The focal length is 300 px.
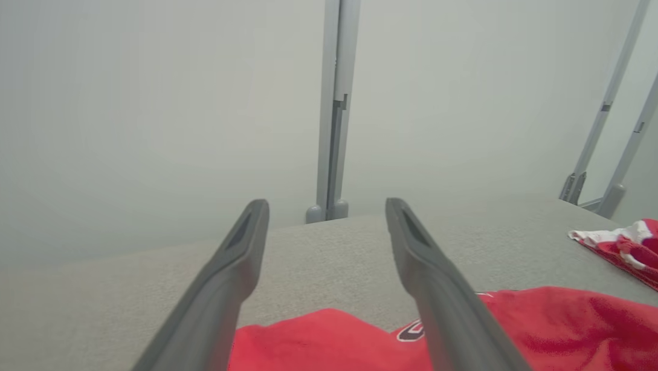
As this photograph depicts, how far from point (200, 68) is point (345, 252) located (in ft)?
1.33

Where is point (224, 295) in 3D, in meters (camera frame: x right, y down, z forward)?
(-0.025, 0.026, 0.070)

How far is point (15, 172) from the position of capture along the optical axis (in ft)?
1.51

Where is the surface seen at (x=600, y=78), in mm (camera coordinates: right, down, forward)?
(874, -344, 909)

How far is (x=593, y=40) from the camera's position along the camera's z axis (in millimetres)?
830

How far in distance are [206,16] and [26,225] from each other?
1.555 feet

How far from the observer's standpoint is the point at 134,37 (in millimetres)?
457

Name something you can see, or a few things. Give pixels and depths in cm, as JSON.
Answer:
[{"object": "garment", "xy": [321, 347], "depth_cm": 18.2}]

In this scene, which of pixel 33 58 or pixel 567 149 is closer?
pixel 33 58

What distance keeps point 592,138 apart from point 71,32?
1.44 m

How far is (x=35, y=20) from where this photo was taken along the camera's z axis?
15.78 inches

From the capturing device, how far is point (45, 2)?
1.304 ft

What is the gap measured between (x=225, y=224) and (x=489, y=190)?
0.80 meters

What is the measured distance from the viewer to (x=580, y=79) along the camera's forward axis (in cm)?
88.2

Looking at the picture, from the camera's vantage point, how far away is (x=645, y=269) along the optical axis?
0.32 meters

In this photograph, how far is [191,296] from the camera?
0.07 meters

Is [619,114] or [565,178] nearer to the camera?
[619,114]

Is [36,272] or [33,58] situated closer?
[36,272]
